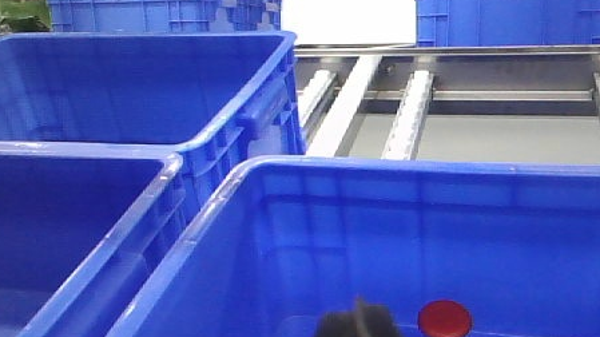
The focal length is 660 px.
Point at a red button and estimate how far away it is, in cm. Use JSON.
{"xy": [445, 320], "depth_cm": 47.1}
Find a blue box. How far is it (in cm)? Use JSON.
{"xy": [205, 96], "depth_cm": 87.4}
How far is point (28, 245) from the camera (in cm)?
62.5
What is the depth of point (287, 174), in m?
0.52
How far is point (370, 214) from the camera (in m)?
0.52
